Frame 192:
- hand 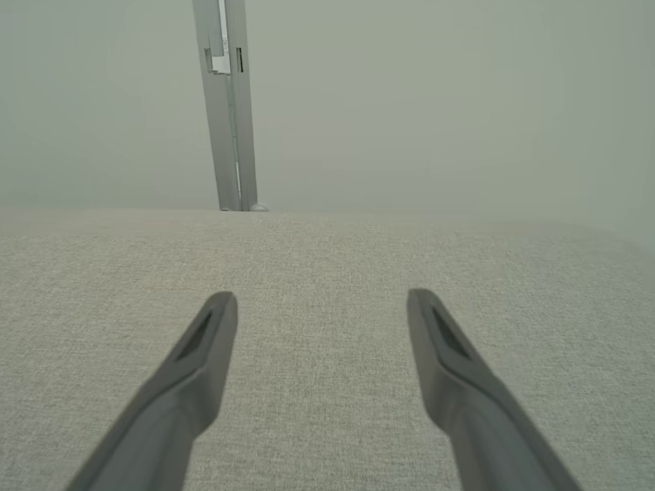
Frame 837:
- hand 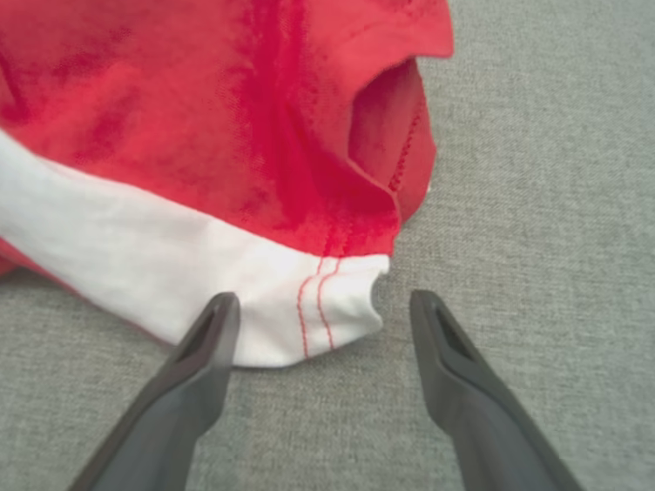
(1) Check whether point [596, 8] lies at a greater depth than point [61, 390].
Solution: Yes
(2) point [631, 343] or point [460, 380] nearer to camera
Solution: Point [460, 380]
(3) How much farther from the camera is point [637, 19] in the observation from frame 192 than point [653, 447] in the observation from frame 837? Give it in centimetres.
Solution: 53.0 centimeters
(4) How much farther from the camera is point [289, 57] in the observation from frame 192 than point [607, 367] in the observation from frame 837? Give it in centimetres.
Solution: 55.9 centimeters
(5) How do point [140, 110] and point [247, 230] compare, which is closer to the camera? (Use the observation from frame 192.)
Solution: Point [247, 230]
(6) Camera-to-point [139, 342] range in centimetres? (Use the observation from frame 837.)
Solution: 10.6 centimeters
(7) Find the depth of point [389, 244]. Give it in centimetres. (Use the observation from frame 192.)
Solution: 39.9 centimeters
